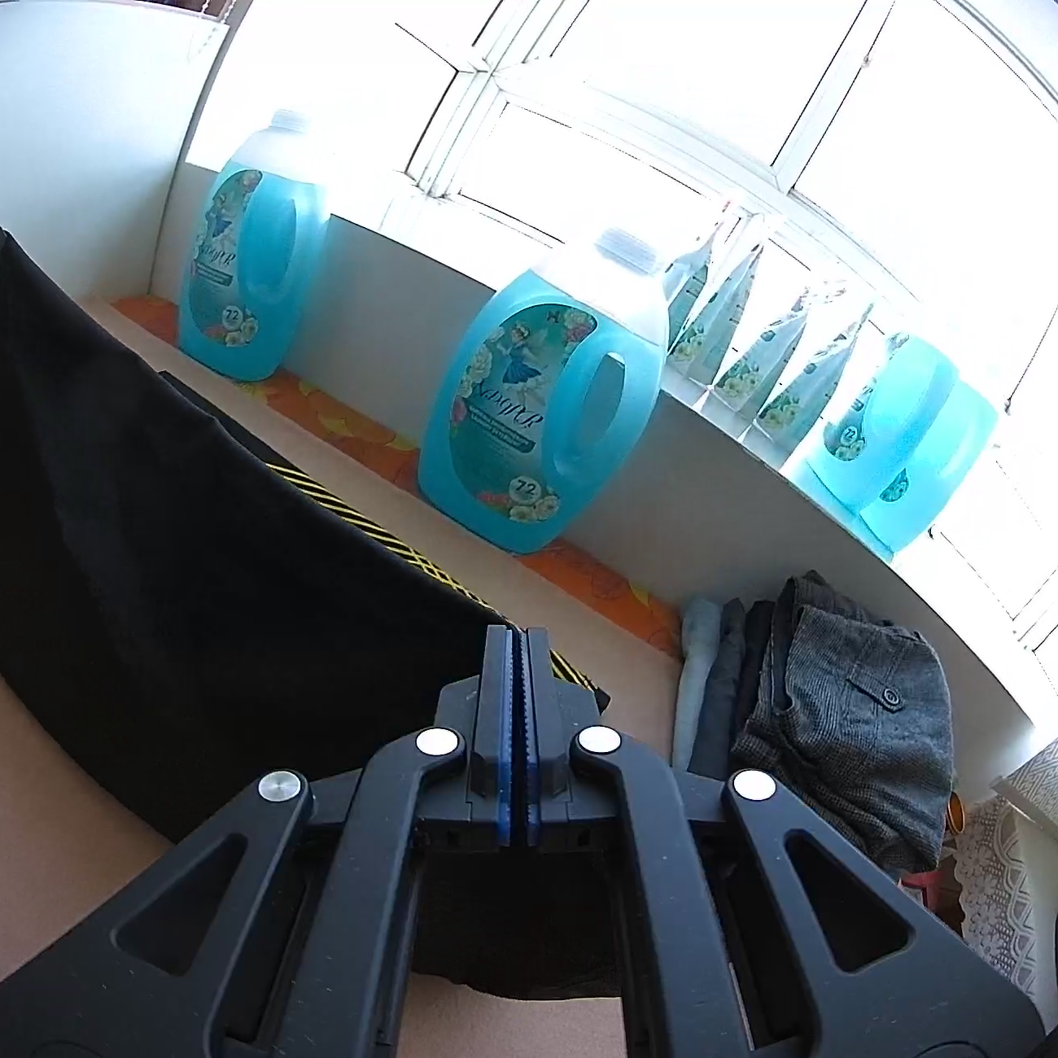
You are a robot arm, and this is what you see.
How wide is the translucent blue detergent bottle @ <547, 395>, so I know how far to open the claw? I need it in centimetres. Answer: 16.0 centimetres.
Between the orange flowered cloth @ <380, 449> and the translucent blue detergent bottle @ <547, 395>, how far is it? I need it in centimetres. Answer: 18.9 centimetres.
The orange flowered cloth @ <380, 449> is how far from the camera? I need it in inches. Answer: 18.6 inches.
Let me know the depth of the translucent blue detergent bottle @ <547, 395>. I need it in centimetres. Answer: 36.6 centimetres.
